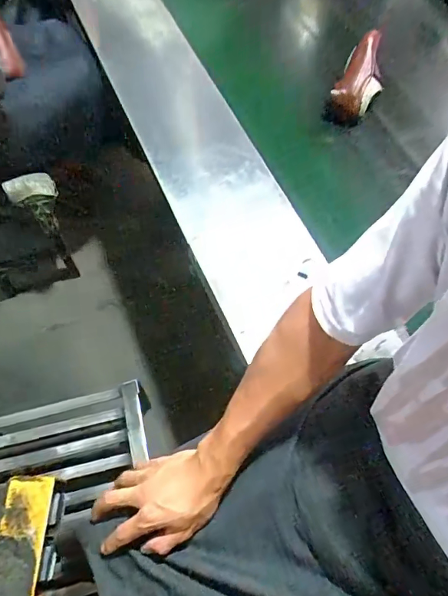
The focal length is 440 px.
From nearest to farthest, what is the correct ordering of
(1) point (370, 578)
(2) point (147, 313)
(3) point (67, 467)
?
(1) point (370, 578)
(3) point (67, 467)
(2) point (147, 313)

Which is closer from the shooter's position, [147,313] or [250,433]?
[250,433]

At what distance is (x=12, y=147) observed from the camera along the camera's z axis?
108.4 cm

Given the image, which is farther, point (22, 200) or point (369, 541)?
point (22, 200)

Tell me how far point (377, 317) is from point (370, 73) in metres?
0.87

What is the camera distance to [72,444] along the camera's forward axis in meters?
1.08

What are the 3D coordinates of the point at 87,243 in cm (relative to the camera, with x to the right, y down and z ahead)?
(-45.4, -18.2, 145.5)

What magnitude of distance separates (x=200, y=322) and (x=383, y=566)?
2.833 feet

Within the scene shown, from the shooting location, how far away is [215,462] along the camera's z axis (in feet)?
1.68

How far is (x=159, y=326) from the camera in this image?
1263mm

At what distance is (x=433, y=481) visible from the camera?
1.345 ft

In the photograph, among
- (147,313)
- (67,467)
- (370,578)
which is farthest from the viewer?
(147,313)

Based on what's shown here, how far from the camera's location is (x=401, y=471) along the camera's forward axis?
433 mm

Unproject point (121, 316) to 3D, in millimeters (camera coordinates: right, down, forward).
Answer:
(-296, 54, 1268)

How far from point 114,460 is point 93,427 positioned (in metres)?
0.10

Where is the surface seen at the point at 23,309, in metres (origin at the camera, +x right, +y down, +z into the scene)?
(-0.686, 0.038, 1.500)

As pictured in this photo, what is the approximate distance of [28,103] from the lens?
3.378ft

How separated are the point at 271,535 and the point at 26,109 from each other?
3.367 ft

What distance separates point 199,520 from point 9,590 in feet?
2.01

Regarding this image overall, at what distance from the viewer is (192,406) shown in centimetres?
130.1

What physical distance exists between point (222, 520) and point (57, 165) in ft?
3.31

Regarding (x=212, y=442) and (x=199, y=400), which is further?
(x=199, y=400)

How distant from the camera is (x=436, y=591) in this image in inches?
18.22
